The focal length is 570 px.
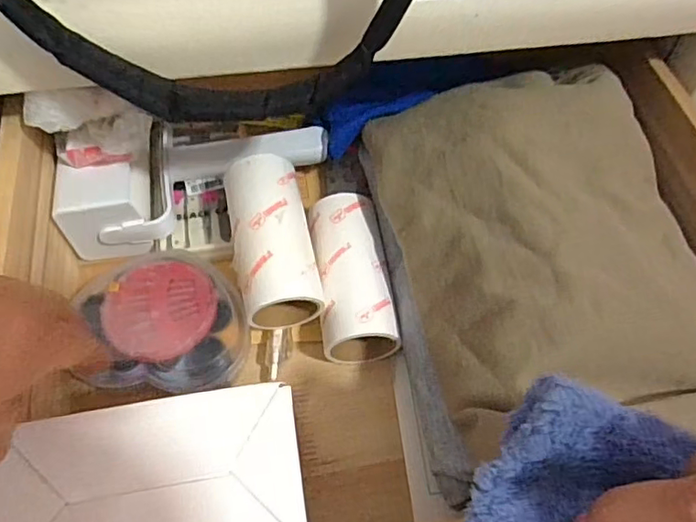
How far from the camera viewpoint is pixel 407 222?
331 mm

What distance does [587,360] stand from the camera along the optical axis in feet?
0.875

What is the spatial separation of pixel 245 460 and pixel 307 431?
0.324 ft

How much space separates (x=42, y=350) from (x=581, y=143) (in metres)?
0.293

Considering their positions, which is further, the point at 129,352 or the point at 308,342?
the point at 308,342

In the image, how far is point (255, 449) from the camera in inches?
9.51

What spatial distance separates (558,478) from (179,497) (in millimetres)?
146

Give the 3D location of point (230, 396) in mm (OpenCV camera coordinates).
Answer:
(-52, 59, 250)

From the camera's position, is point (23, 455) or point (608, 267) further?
point (608, 267)

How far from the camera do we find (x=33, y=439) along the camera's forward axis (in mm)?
232

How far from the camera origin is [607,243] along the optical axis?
300mm

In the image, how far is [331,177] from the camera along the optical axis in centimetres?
43.8

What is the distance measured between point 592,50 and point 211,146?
0.939 ft

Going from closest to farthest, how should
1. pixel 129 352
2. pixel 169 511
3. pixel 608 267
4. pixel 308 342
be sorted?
pixel 169 511 < pixel 608 267 < pixel 129 352 < pixel 308 342

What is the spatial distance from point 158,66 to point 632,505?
27.3 centimetres

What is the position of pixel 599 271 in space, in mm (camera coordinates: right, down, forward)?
(125, 5, 283)

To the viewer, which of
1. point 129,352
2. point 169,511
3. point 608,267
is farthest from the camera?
point 129,352

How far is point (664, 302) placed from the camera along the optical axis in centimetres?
27.4

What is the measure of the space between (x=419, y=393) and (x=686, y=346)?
13.4 centimetres

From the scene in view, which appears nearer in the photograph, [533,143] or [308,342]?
[533,143]

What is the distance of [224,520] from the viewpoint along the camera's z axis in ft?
0.753

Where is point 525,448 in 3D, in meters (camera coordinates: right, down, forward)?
(0.059, 0.062, 0.189)

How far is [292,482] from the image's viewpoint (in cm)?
23.7
